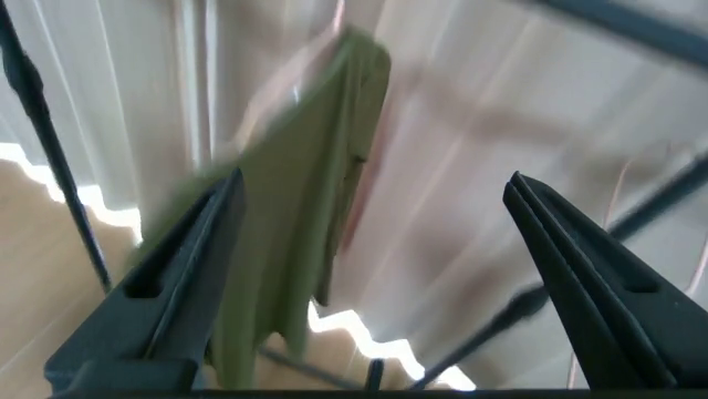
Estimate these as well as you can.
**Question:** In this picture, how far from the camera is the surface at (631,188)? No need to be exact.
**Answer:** About 0.57 meters

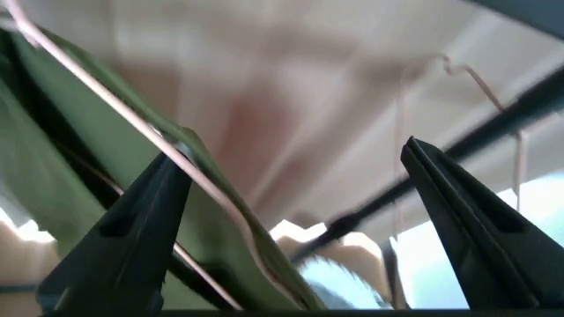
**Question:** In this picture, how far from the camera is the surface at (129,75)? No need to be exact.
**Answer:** About 0.39 meters

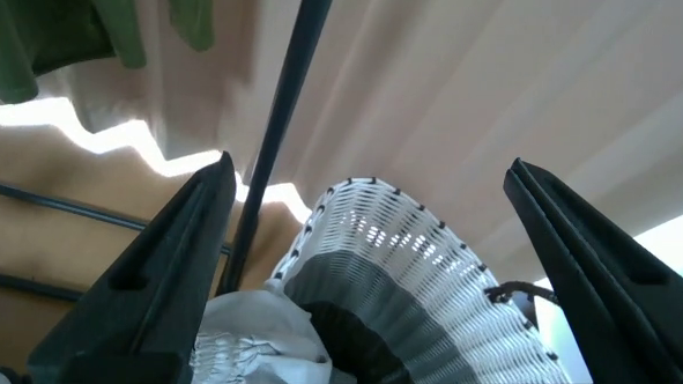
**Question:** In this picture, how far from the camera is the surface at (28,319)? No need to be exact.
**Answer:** About 0.57 meters

